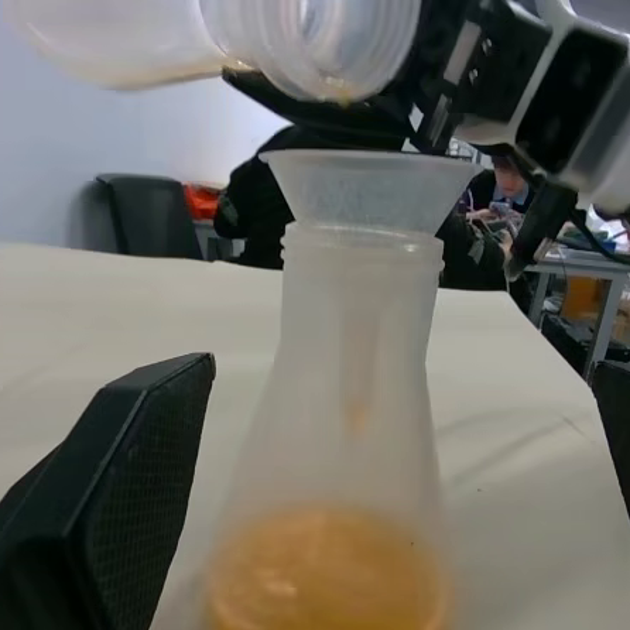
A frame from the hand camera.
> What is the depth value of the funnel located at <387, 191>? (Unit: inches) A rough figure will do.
Around 5 inches.
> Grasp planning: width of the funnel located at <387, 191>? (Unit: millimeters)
Around 17 millimeters.
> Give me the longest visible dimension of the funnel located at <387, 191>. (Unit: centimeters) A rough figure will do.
Around 5 centimeters.
